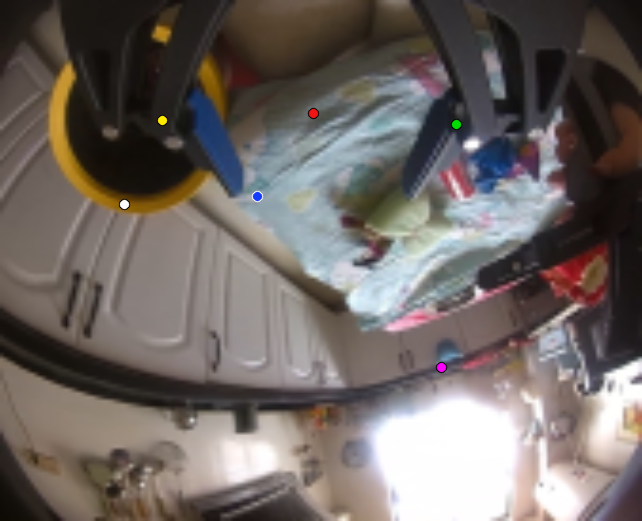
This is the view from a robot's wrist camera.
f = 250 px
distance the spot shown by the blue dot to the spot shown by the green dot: 9.0 inches
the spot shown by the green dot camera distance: 2.6 inches
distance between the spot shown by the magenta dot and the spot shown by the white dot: 66.7 inches
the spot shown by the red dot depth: 7.5 inches
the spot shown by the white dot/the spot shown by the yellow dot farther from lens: the spot shown by the white dot
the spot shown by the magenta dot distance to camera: 52.7 inches
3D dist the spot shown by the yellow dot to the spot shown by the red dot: 6.4 inches
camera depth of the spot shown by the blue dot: 10.3 inches
